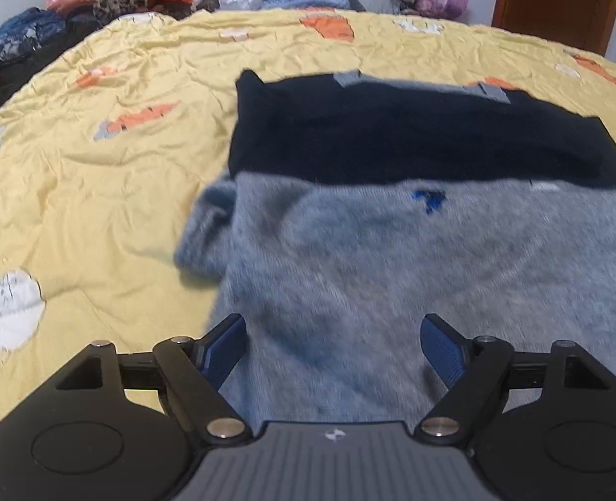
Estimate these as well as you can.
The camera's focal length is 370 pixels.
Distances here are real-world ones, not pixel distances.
(1) Kindly provide the distance between pixel column 578, row 106 and pixel column 380, row 165.
Solution: 37.8 cm.
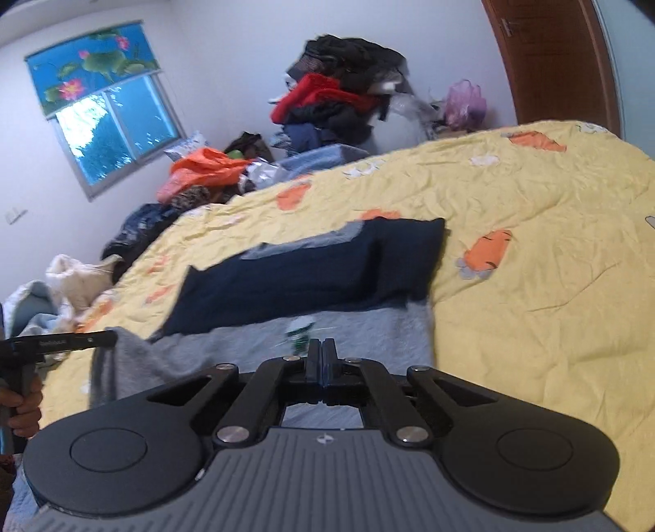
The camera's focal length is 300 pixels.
(2) Kindly provide the distance between pixel column 453, row 70 and pixel column 196, row 309.
Solution: 232.2 cm.
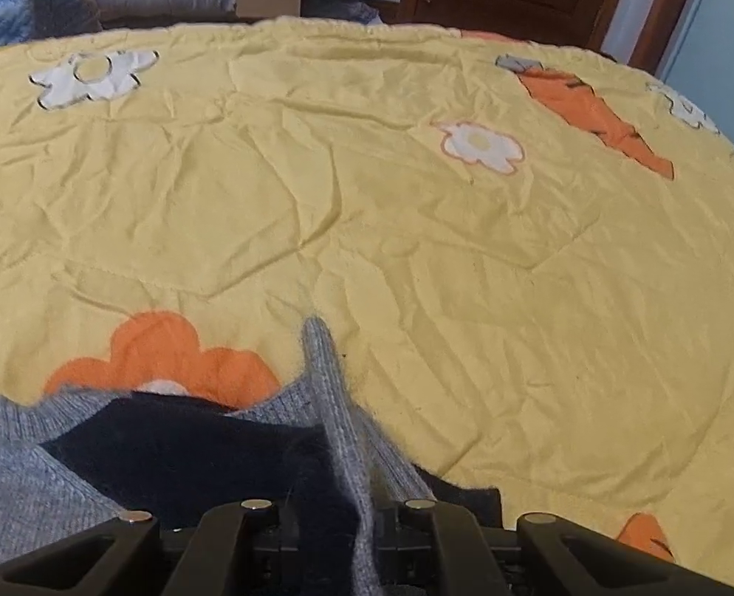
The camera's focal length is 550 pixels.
(3) Kindly provide the distance between pixel column 729, row 94 and pixel column 37, row 484.
Solution: 120.0 cm.
